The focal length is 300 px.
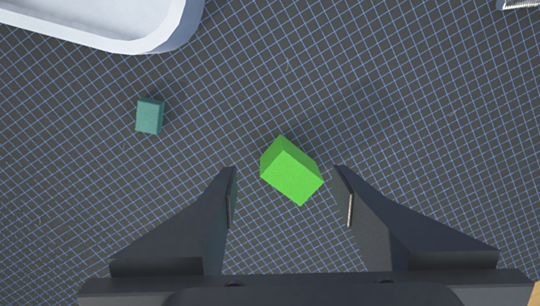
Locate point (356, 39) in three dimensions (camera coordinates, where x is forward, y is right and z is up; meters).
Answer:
(0.238, 0.069, 0.090)

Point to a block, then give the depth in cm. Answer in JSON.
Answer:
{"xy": [149, 115], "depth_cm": 24.1}

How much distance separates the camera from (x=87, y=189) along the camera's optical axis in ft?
0.908

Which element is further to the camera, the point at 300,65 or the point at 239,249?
the point at 239,249

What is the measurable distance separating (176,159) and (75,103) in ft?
0.305

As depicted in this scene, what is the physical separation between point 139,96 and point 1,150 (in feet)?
0.440

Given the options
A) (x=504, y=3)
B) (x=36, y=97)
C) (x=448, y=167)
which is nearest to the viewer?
(x=504, y=3)

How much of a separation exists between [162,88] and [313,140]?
0.443 ft

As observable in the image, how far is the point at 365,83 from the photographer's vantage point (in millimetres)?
250

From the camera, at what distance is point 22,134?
258mm

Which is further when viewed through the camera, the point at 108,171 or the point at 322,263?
the point at 322,263

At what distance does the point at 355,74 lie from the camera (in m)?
0.247

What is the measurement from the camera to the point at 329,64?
0.244 m

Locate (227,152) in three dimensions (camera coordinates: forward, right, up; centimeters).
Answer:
(26.7, -3.8, 0.0)

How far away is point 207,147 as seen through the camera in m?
0.266

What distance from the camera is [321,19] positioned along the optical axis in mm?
233

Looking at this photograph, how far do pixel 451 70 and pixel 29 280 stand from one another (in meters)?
0.450

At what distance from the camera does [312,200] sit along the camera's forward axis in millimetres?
285
